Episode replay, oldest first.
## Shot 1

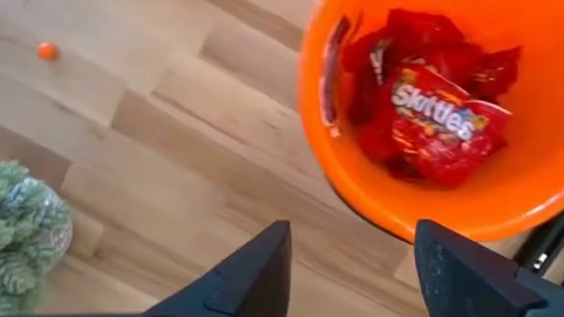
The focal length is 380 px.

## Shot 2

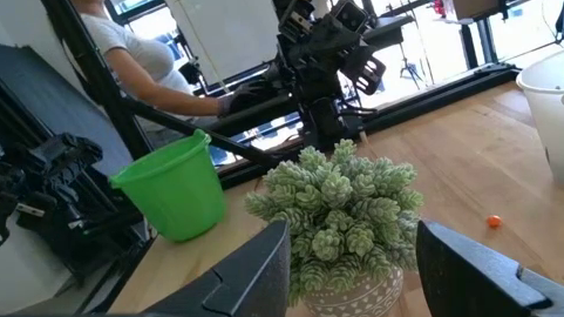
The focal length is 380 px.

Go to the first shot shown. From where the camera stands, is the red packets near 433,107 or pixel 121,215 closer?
The red packets near 433,107.
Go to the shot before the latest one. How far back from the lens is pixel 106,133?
About 13.9 in.
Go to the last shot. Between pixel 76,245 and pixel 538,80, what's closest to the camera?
Pixel 538,80.
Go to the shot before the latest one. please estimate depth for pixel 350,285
About 13.8 in.
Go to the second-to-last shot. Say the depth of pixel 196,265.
About 14.4 in.
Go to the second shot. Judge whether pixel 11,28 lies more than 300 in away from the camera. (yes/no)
No.
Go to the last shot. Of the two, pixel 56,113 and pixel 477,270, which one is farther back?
Pixel 56,113.
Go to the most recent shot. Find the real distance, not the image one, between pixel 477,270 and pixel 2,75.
About 135.9 in.
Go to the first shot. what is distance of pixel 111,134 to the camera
About 13.8 in.
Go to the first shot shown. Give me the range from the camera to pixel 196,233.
About 14.1 in.
